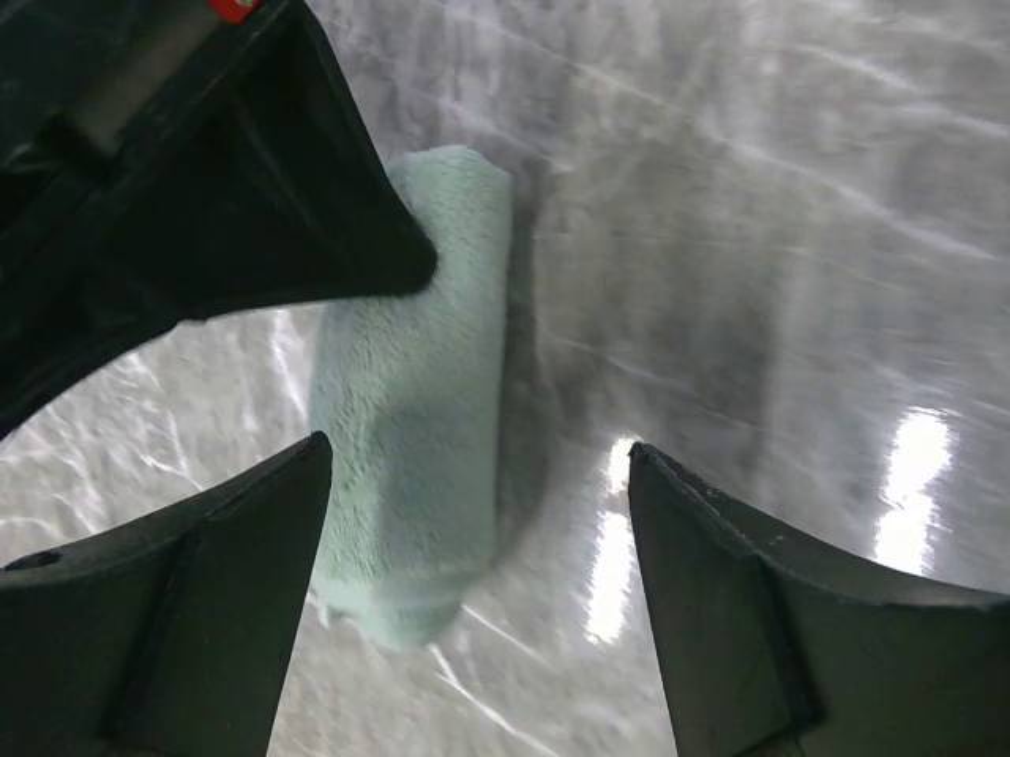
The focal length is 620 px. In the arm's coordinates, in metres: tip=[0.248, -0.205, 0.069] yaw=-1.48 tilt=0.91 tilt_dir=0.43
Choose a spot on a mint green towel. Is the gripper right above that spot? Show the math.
Mint green towel: pixel (407, 369)
Going straight down, the gripper lands at: (557, 429)
Gap right in the image ≈ -0.027 m
Gap up in the image ≈ 0.021 m
Image right, in the arm's axes = (cos(yaw), sin(yaw)) = (cos(-1.48), sin(-1.48)) = (0.091, -0.996)
Image up, in the arm's axes = (-sin(yaw), cos(yaw)) = (0.996, 0.091)
Move = gap right * image right + gap up * image up = -0.027 * (0.091, -0.996) + 0.021 * (0.996, 0.091) = (0.018, 0.029) m
Goal = tip + move = (0.248, -0.205) + (0.018, 0.029) = (0.266, -0.176) m
Distance to move = sqrt(0.018^2 + 0.029^2) = 0.034 m
Lined up (within 0.02 m)? 0.034 >= 0.02, so no
